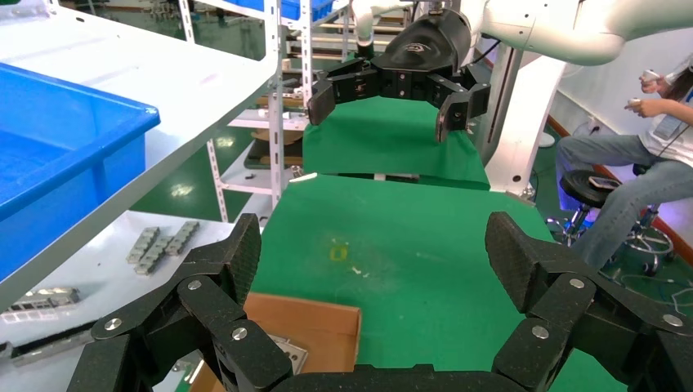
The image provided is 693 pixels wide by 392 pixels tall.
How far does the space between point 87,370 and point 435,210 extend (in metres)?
0.773

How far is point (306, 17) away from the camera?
126.3 cm

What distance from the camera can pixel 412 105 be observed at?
1.447m

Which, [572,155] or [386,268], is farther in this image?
[572,155]

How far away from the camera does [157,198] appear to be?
7.072ft

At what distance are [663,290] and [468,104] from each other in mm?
2270

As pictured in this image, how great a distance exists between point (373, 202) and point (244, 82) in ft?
1.238

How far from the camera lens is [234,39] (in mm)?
4728

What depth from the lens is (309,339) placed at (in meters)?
0.515

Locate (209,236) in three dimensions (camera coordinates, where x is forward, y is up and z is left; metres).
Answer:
(0.885, -0.090, 0.344)

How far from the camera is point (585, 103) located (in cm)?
304.3

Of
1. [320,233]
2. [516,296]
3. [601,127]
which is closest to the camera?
[516,296]

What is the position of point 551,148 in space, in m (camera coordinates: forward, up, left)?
(3.199, 0.474, -1.844)

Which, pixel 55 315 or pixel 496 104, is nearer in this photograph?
pixel 55 315

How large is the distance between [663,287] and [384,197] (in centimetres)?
191.7

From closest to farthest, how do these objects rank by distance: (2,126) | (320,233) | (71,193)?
1. (71,193)
2. (2,126)
3. (320,233)

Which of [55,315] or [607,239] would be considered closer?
[55,315]

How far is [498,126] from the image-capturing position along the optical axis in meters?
1.827

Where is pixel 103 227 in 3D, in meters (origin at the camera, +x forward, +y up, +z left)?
(0.306, -0.023, 0.212)

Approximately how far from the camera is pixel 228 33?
5.142 metres

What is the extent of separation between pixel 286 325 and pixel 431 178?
3.388 feet

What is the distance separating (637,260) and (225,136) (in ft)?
9.439

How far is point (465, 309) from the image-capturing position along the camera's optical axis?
0.574 meters
